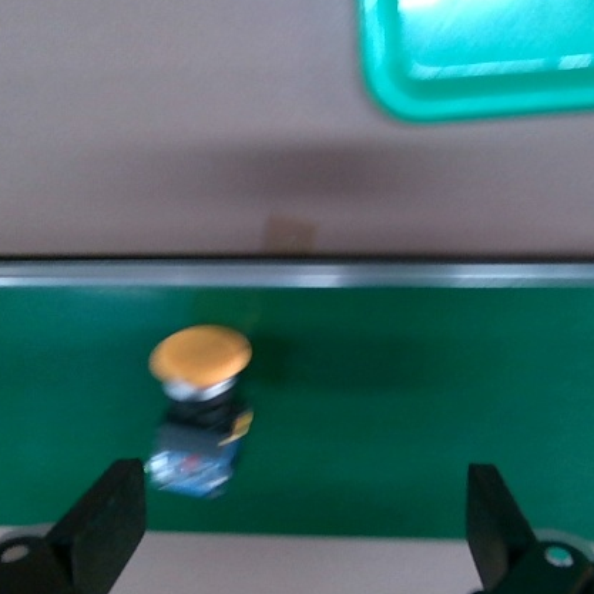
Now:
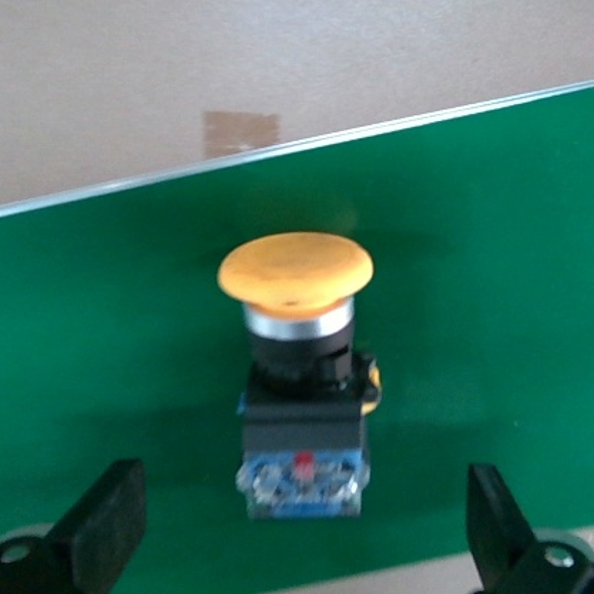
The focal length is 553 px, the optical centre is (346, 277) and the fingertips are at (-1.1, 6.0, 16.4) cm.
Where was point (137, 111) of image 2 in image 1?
[221, 207]
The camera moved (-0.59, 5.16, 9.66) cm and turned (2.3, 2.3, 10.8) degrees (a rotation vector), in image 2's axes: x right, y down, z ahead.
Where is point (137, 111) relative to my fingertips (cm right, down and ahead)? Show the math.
Match in image 1: (221, 207)
Lens distortion: small
Corrected for the turn = (221, 207) rotated by (-2.3, -2.3, -10.8) degrees = (189, 256)
Disparity in y = 256 - 111 = 145 px
Pixels from centre = 256 - 277 = -21 px
Depth = (focal length * move down - pixels from centre * move ahead) / disparity = (553 * 5.16 - (-21) * 9.66) / 145 = (2853.48 - (-202.86)) / 145 = 3056.34 / 145 = 21.1 cm
Right of the camera = (x - centre x) * depth / focal length = (137 - 346) * 21.1 / 553 = -8.0 cm
Down from the camera = (y - centre y) * depth / focal length = (111 - 277) * 21.1 / 553 = -6.3 cm
Offset = (right, down, depth) - fingertips = (-8.0, -6.3, 21.1) - (-1.1, 6.0, 16.4) = (-6.9, -12.3, 4.7) cm
Is that point where the fingertips would close? no
